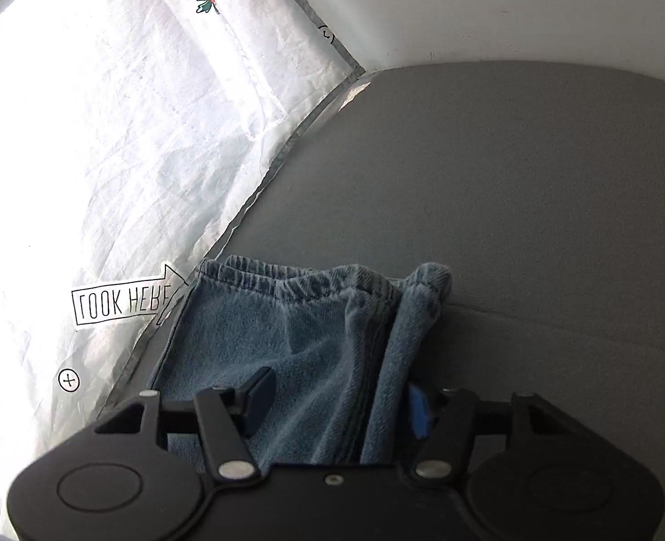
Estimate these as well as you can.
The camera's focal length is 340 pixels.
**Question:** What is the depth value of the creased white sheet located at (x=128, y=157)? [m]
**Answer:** ~0.237 m

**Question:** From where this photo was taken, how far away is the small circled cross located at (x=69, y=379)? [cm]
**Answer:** ~24.1 cm

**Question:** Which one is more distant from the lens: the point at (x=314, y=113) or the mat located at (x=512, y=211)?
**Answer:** the point at (x=314, y=113)

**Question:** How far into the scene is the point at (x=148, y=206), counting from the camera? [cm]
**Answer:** ~26.0 cm

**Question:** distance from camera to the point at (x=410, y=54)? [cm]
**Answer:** ~33.4 cm

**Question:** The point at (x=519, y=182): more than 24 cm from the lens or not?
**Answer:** no

